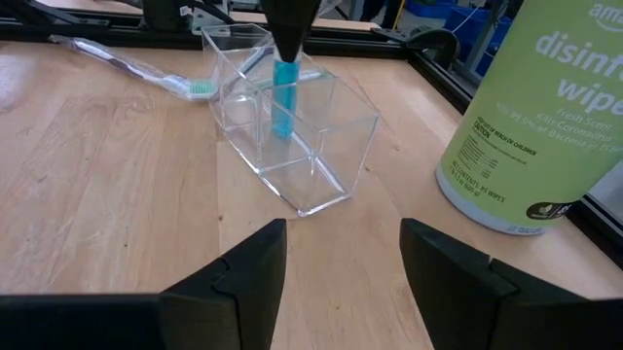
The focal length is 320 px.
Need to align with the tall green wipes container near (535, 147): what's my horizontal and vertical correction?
Lining the jaws up with the tall green wipes container requires a translation of 13.4 cm to the right and 0.3 cm up.

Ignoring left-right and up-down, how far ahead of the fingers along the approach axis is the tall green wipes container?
Moving straight along its axis, the tool tip reaches the level of the tall green wipes container after 10.0 cm.

